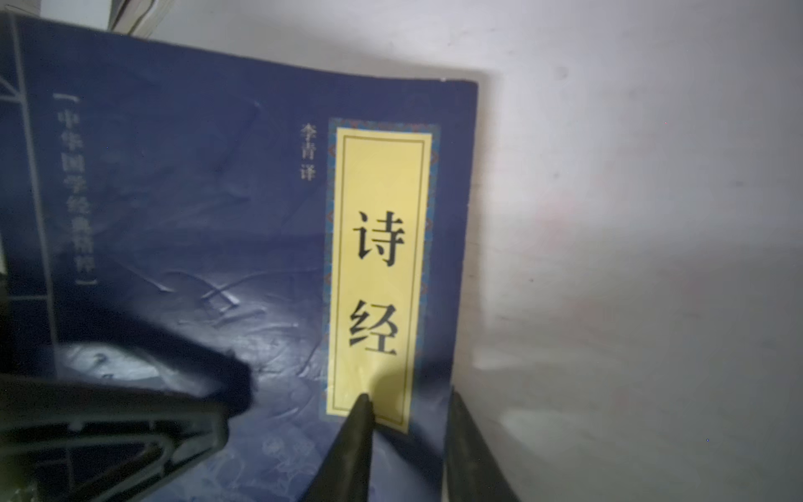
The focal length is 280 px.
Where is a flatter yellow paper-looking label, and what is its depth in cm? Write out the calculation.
Location: (377, 260)
Edge pixels: (331, 277), (420, 282)
Apparent size = √((420 − 331)² + (282 − 277)²) = 89 px
Physical size ≈ 2.9 cm
Distance from the camera = focal length × physical size ÷ apparent size = 280 × 2.9 ÷ 89 = 9.1 cm
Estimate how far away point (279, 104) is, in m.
0.087
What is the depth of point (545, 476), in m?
0.078
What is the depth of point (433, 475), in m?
0.091
